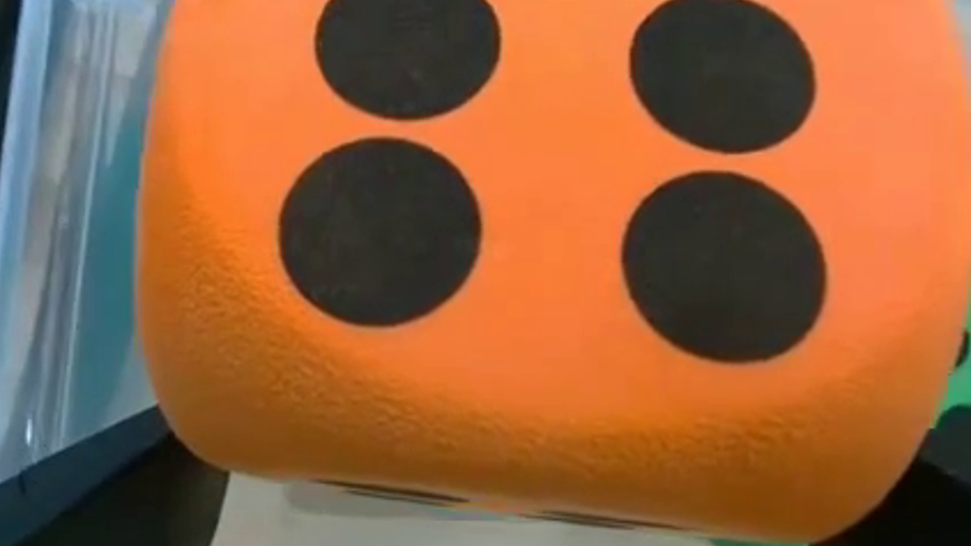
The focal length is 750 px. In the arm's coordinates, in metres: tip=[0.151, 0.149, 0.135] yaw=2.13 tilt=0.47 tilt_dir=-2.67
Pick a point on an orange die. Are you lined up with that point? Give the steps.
Orange die: at (560, 180)
Spot straight below the gripper: (507, 408)
Offset right in the picture ≈ -0.001 m
Offset up in the picture ≈ 0.022 m
Picture right, in the arm's axes = (cos(yaw), sin(yaw)) = (cos(2.13), sin(2.13)) = (-0.531, 0.848)
Picture up, in the arm's axes = (-sin(yaw), cos(yaw)) = (-0.848, -0.531)
Move = offset right × picture right + offset up × picture up = -0.001 × (-0.531, 0.848) + 0.022 × (-0.848, -0.531) = (-0.018, -0.013) m
New position = tip + move = (0.151, 0.149) + (-0.018, -0.013) = (0.133, 0.136) m
Length of the move = √((-0.018)² + (-0.013)²) = 0.022 m
Lined up (within 0.02 m)? 0.022 ≥ 0.02, so no
